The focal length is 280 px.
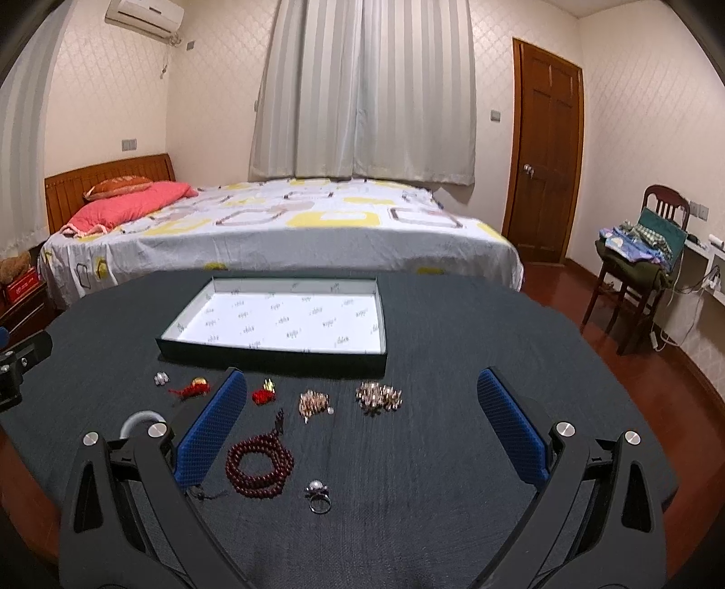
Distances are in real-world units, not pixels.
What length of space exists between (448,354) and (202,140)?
239.4cm

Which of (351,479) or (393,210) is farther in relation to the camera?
(393,210)

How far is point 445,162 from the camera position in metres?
1.814

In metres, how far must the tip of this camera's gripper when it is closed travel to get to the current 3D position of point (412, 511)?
0.160

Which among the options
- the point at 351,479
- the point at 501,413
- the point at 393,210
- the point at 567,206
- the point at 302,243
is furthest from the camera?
the point at 567,206

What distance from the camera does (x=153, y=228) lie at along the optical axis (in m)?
0.801

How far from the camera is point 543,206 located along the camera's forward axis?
196.3cm

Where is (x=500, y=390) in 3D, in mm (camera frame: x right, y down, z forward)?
(50, 35, 87)

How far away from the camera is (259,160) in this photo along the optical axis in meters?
1.821

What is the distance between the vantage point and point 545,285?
1.823 m

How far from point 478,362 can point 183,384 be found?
394 mm

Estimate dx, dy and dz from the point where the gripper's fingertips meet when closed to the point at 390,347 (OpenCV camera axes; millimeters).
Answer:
(38, 42, 257)

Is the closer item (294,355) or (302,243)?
(294,355)

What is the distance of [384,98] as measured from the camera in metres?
1.603

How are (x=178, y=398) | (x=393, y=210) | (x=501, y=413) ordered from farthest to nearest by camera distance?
(x=393, y=210), (x=178, y=398), (x=501, y=413)

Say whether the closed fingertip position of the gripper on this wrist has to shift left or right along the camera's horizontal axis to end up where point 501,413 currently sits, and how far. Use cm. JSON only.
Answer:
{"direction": "right", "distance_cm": 4.8}

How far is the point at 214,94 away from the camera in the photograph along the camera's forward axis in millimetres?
1586

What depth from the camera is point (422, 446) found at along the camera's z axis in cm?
24.2

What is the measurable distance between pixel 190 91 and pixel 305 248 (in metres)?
2.207

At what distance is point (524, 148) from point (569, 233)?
953 mm

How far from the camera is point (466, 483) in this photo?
19.9 cm

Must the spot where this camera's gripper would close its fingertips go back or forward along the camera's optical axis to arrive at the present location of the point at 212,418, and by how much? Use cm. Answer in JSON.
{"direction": "back", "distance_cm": 5.2}

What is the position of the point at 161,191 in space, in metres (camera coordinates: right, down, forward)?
(-1.201, -0.602, 1.272)

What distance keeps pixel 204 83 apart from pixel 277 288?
2.288 metres

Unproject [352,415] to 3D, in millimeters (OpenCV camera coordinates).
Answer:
(-10, 131, 277)

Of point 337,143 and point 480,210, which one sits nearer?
point 337,143

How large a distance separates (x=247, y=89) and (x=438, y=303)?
7.169 ft
